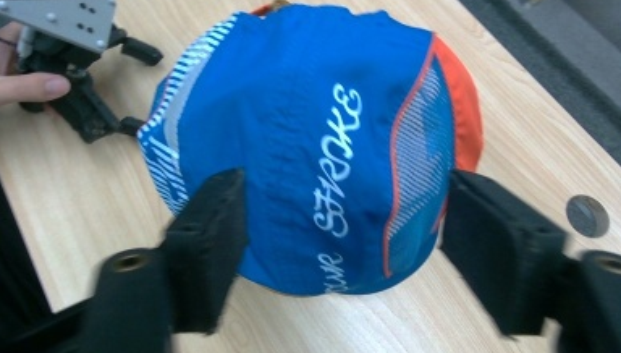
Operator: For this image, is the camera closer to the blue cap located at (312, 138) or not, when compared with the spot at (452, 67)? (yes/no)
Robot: Yes.
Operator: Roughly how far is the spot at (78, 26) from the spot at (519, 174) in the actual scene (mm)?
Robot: roughly 464 mm
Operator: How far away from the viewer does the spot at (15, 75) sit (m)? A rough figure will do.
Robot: The depth is 0.32 m.
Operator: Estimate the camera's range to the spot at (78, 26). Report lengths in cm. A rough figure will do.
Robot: The spot at (78, 26) sits about 28 cm away.
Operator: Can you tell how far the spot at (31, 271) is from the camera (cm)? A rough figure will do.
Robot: 39 cm, roughly.
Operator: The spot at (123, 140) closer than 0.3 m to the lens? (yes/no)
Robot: No.
